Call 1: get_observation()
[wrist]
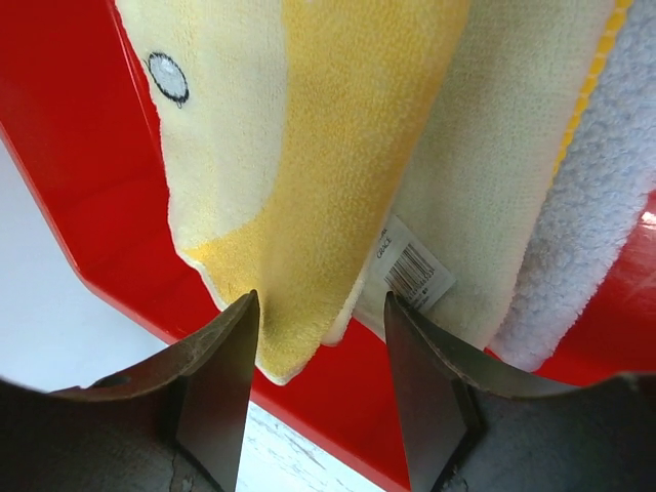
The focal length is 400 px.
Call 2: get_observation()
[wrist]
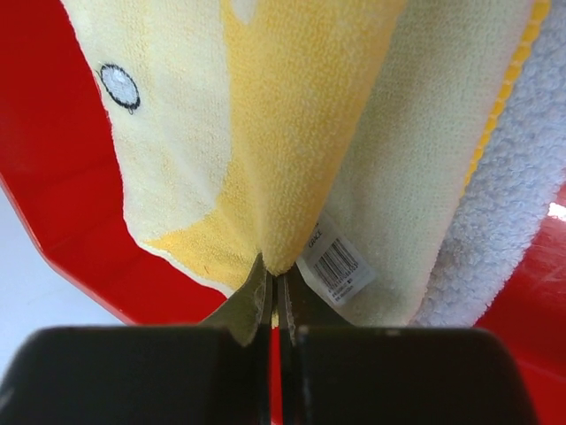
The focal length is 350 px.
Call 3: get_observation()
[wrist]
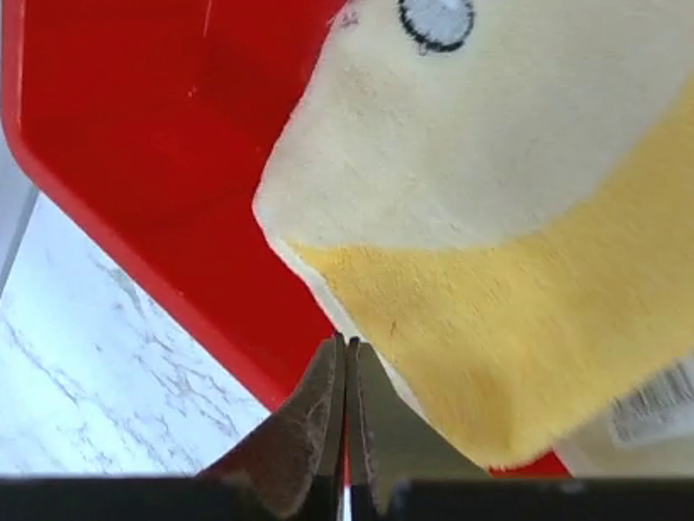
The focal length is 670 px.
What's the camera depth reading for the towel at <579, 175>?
About 15 cm from the camera.
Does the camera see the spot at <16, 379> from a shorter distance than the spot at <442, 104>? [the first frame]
no
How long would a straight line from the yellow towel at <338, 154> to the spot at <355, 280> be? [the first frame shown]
Roughly 4 cm in a straight line.
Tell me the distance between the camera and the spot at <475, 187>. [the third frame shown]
Maybe 16 cm.
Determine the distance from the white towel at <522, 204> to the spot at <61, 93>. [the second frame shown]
That's roughly 25 cm.
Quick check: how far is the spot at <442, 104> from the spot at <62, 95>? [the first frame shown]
I get 21 cm.
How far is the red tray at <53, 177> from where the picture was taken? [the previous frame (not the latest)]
Estimated at 22 cm.
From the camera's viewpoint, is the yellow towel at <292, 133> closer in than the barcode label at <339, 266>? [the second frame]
yes
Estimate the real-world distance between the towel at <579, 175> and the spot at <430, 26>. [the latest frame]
About 5 cm apart.
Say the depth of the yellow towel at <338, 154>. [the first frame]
10 cm from the camera.
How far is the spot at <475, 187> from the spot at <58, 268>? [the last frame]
About 34 cm apart.
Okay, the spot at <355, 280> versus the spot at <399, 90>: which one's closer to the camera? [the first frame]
The spot at <399, 90> sits closer.
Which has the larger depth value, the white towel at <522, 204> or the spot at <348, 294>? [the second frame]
The spot at <348, 294>, it's more distant.
